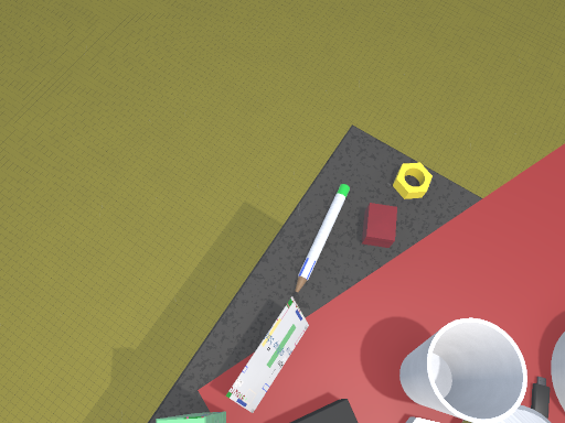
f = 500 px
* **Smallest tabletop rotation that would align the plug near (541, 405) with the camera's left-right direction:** 76 degrees
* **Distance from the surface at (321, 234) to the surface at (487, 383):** 19.0 centimeters
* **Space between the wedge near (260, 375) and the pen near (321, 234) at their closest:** 1.4 centimeters
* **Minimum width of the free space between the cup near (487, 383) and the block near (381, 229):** 9.6 centimeters
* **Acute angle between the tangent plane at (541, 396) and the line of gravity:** 88 degrees
